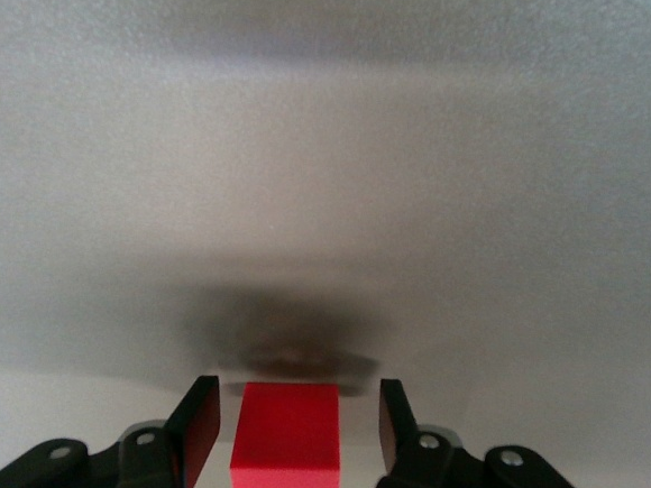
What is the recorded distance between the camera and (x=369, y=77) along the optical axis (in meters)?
0.104

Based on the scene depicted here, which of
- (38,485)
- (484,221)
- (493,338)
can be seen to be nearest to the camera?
(38,485)

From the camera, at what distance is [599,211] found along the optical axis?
12.0 cm

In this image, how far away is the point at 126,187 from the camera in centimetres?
12.2

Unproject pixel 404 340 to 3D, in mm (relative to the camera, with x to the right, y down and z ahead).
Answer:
(27, 33, 148)

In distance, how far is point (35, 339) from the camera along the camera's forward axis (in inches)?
5.93

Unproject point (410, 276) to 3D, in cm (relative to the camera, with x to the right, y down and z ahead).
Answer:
(2.6, 1.0, 13.5)

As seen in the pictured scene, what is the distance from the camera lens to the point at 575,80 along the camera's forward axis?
102 millimetres

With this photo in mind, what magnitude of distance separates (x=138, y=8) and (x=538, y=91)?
9.4 cm

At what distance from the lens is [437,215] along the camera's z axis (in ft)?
0.404

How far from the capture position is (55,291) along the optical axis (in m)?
0.140

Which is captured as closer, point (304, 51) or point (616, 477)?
point (304, 51)

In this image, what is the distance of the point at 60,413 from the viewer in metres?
0.171

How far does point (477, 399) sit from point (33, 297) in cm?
15.9

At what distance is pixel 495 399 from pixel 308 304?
0.081 m

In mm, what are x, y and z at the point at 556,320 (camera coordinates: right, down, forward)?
(75, 25, 140)

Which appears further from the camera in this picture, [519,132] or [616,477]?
[616,477]

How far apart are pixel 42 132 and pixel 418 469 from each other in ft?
0.412

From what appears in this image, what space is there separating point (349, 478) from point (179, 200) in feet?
0.468

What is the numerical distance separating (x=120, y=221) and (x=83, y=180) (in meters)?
0.015

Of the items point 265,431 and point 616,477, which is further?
point 616,477

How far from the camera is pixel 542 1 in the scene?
0.094 m

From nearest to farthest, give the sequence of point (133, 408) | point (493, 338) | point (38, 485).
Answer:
point (38, 485) → point (493, 338) → point (133, 408)
